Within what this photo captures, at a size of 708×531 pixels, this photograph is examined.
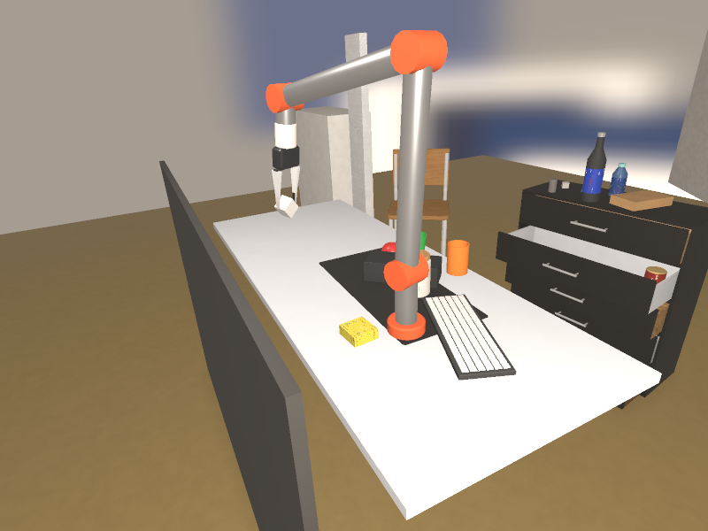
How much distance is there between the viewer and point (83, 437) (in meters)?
1.918

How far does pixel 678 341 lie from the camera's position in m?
1.992

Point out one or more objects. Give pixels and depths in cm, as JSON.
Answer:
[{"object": "mug", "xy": [457, 257], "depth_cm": 139.5}, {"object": "block", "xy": [287, 206], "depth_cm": 136.7}, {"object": "keyboard", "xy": [466, 338], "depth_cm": 107.2}, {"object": "box", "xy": [358, 331], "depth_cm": 110.2}]

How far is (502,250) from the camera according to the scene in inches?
86.01

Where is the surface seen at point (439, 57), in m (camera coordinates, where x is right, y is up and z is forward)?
(0.166, 0.404, 0.842)

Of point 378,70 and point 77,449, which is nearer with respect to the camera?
point 378,70

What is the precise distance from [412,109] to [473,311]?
0.584 m

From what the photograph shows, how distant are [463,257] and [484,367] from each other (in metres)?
0.501

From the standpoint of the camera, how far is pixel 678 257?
1.699 meters

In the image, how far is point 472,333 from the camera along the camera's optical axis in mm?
1092

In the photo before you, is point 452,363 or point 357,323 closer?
point 452,363

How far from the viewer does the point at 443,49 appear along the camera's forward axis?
2.758 ft

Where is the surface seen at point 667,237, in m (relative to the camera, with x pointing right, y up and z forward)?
(1.240, 0.110, 1.711)

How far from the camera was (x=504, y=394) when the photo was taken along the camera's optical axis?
0.913 m

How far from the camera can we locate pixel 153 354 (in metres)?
2.465

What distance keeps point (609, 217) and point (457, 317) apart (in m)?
1.149

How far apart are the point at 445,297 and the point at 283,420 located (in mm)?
820

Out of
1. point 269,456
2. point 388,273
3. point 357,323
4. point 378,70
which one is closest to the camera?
point 269,456
